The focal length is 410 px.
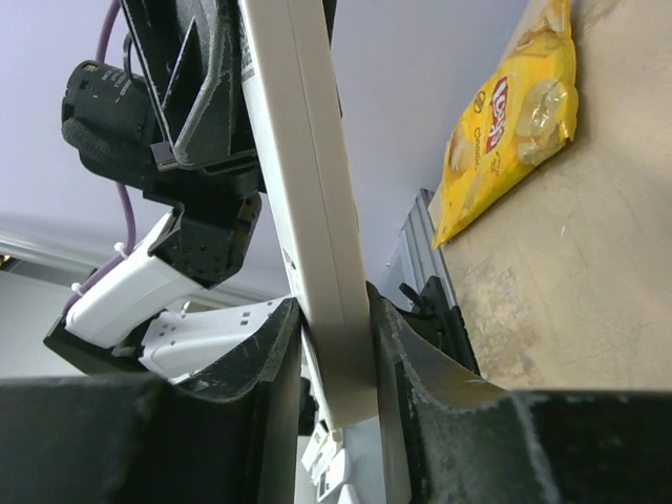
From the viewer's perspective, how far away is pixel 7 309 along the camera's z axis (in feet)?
7.65

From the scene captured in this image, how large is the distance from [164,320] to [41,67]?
1.317 feet

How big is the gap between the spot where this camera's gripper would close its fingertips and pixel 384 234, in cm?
56.7

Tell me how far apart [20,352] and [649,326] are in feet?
8.94

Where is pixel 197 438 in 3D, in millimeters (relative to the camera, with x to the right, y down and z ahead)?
(-17, 21, 49)

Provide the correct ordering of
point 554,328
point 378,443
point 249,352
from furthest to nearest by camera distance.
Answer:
point 378,443, point 554,328, point 249,352

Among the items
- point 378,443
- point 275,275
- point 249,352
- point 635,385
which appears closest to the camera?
point 249,352

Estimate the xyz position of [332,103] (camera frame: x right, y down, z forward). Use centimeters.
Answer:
(-0.3, -3.8, 10.1)

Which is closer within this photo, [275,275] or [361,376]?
[361,376]

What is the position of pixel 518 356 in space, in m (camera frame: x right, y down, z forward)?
(0.137, 0.077, 0.324)

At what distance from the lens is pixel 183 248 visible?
29.8 cm

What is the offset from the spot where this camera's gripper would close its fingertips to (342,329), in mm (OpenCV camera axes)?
(1, 3, -25)

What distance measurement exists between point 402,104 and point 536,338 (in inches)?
15.02

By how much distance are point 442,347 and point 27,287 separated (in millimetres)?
2904

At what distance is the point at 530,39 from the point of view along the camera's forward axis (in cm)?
37.1

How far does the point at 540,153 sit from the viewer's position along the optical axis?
334 mm

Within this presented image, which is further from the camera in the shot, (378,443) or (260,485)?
(378,443)

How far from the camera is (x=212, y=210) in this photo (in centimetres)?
28.8

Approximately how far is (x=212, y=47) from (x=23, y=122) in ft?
2.18

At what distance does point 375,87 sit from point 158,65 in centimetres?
43.7

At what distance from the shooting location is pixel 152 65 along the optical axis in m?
0.16

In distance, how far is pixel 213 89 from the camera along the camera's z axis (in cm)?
12.3

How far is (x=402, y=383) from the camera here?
86 mm

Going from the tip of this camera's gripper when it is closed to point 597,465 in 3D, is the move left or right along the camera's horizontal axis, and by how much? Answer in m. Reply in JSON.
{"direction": "right", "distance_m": 0.020}

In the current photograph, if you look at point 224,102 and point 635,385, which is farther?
point 635,385

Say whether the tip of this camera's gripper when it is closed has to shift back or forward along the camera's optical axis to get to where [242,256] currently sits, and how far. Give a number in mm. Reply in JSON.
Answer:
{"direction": "forward", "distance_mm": 161}

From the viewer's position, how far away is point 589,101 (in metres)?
0.32
